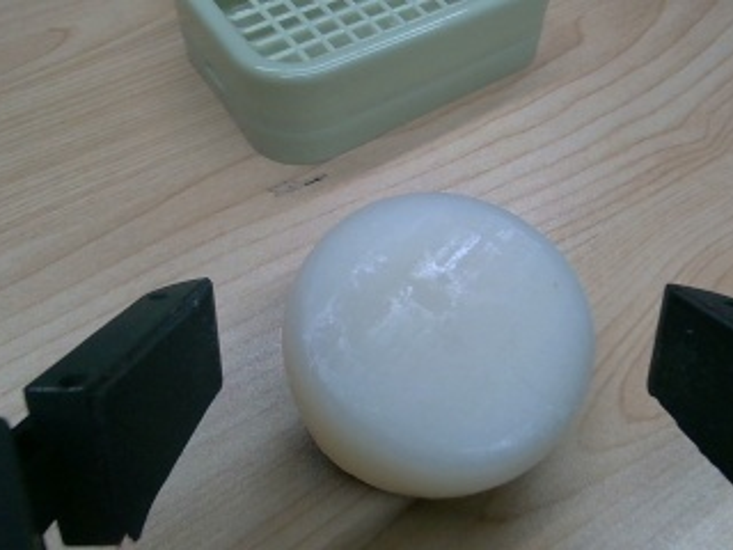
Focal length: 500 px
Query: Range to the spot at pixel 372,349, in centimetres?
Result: 9.6 centimetres, roughly.
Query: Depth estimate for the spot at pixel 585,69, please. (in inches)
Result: The camera is 7.5 inches from the spot at pixel 585,69.
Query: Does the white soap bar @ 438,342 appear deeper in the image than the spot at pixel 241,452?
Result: No
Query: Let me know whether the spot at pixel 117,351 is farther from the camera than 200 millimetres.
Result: No
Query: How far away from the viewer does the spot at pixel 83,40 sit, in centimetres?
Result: It's roughly 19.3 centimetres from the lens.
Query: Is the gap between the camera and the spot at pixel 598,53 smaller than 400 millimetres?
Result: Yes
